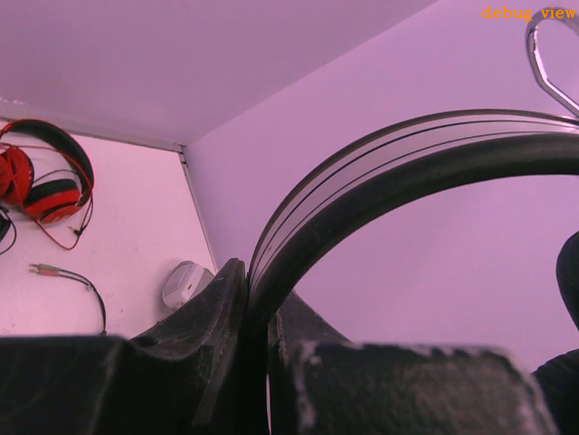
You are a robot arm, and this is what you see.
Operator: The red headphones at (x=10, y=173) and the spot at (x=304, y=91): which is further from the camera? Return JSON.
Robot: {"answer": "spot at (x=304, y=91)"}
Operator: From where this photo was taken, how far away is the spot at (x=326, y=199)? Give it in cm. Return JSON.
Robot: {"answer_cm": 8.8}
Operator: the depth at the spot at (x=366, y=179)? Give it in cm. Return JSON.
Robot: {"answer_cm": 8.4}
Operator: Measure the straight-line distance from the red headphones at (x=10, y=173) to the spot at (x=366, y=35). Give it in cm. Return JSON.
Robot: {"answer_cm": 73.1}
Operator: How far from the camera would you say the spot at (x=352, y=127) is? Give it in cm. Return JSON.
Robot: {"answer_cm": 91.0}
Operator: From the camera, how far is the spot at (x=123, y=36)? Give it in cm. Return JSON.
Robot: {"answer_cm": 59.5}
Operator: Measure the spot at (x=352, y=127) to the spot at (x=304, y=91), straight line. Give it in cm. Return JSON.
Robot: {"answer_cm": 15.4}
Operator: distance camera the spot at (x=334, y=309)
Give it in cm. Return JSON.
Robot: {"answer_cm": 92.6}
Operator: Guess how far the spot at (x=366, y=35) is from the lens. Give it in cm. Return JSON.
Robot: {"answer_cm": 86.0}
